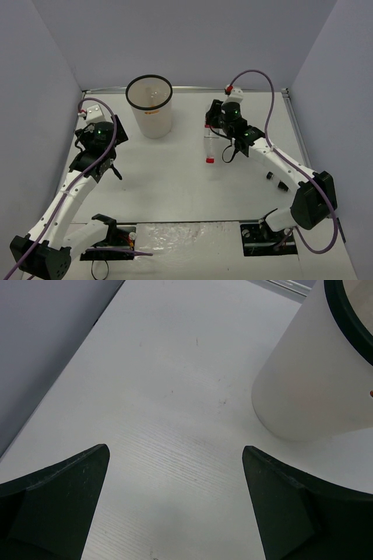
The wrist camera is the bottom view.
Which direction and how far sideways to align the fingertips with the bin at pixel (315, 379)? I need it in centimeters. Best guess: 13.7 centimeters right.
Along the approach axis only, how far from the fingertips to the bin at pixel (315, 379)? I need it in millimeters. Roughly 99 millimeters ahead of the tips.
